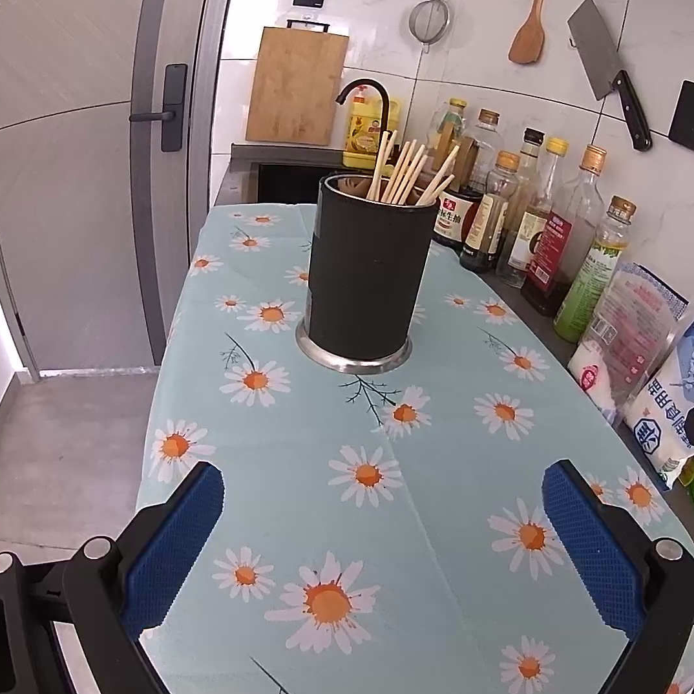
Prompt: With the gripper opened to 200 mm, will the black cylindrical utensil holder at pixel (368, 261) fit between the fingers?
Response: Yep.

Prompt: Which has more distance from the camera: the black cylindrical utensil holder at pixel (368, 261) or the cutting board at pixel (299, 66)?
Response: The cutting board.

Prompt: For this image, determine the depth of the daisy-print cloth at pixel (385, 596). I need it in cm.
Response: 21 cm.

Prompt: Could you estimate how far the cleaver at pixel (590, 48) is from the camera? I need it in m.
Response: 0.42 m.

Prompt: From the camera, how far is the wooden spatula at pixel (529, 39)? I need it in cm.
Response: 54 cm.

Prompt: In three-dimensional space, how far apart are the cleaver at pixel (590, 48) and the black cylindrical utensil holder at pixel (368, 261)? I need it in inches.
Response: 21 in.

